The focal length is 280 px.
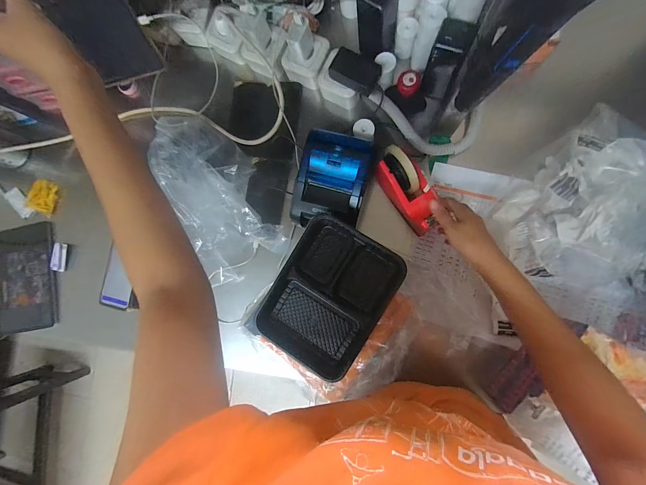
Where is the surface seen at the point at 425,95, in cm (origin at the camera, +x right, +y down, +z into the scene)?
(19.5, -27.8, 53.4)

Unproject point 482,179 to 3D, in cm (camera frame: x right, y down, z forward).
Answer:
(28.6, -11.2, 50.5)

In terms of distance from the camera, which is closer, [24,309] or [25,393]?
[24,309]

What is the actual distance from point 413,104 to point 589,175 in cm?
31.4

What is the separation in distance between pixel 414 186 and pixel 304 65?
0.320 metres

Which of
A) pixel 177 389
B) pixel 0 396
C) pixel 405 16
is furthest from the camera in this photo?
pixel 0 396

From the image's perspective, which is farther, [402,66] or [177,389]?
[402,66]

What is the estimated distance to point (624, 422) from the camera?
26.9 cm

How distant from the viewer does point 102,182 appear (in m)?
0.281

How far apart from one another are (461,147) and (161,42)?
688 mm

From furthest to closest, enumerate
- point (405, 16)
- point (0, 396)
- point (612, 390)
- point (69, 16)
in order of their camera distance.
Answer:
1. point (0, 396)
2. point (405, 16)
3. point (69, 16)
4. point (612, 390)

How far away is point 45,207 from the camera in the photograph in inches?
27.19

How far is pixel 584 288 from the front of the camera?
46.4 centimetres

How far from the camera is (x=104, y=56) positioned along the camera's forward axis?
461 millimetres

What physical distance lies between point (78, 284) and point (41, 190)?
3.770ft

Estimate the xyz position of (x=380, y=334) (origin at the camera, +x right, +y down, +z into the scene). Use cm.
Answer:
(9.5, 15.1, 46.3)

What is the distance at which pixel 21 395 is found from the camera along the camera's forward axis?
1.324 m

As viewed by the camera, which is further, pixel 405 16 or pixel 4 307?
pixel 4 307

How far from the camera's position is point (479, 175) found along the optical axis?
1.660 feet

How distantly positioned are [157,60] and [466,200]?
26.41 inches

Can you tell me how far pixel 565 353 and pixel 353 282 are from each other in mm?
263

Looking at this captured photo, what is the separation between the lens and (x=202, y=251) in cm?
58.8

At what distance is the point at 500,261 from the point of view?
35.3 centimetres
